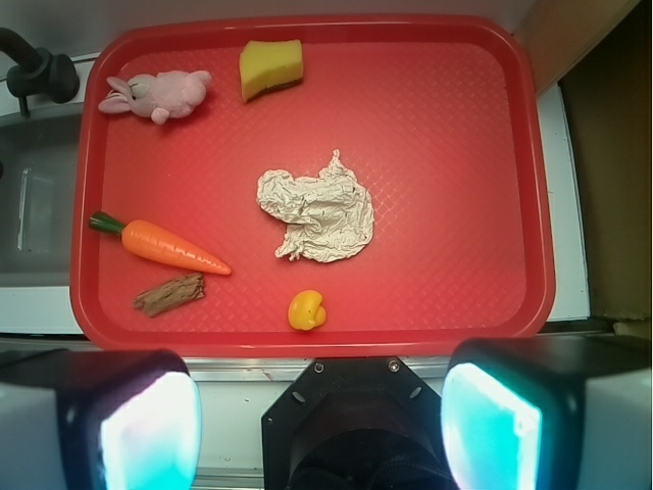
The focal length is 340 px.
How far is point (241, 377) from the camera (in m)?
0.283
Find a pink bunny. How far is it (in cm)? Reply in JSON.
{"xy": [156, 95], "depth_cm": 28.5}
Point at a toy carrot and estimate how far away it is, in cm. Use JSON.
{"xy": [167, 246], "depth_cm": 28.1}
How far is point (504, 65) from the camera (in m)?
0.298
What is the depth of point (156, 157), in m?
0.303
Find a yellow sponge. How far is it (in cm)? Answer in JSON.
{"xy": [272, 68], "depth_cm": 28.3}
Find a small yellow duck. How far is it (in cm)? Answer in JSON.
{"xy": [305, 311], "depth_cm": 26.4}
